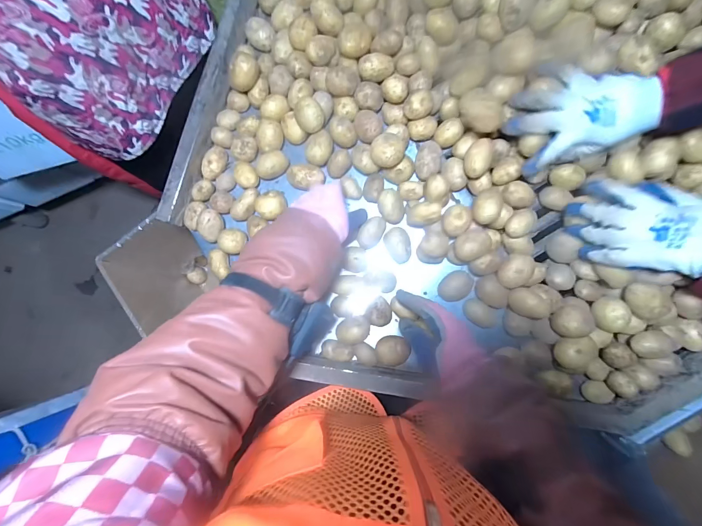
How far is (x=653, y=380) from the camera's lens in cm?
42.7

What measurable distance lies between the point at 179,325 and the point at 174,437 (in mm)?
94

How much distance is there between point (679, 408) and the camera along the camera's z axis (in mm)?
419

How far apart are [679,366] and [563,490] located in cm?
30.0

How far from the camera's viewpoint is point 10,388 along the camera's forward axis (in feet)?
4.38

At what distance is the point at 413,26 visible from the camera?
0.51m

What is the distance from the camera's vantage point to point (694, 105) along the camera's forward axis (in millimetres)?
356

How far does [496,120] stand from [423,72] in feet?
0.54

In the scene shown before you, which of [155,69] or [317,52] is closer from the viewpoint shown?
[317,52]

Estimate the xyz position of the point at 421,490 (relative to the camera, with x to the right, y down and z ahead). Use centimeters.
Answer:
(5.0, 16.2, 22.1)

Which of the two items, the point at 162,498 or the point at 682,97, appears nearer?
the point at 162,498

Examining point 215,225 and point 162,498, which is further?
point 215,225

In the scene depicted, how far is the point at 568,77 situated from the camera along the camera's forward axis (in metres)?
0.40

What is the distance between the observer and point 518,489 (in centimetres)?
30.0

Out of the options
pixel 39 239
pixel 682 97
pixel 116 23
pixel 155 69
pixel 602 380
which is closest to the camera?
pixel 682 97

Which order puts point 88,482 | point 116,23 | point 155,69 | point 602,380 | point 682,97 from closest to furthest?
1. point 88,482
2. point 682,97
3. point 602,380
4. point 116,23
5. point 155,69

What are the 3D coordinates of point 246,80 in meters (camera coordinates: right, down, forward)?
(-0.166, -0.289, 0.491)

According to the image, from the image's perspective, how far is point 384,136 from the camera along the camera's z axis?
0.47 metres

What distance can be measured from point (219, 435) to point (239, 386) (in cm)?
4.0

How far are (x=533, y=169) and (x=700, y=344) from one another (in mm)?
334

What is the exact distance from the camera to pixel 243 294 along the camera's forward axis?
310mm

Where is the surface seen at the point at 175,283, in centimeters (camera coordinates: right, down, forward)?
(-43.1, 5.0, 76.4)

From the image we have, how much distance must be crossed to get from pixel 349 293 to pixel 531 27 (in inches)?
18.56
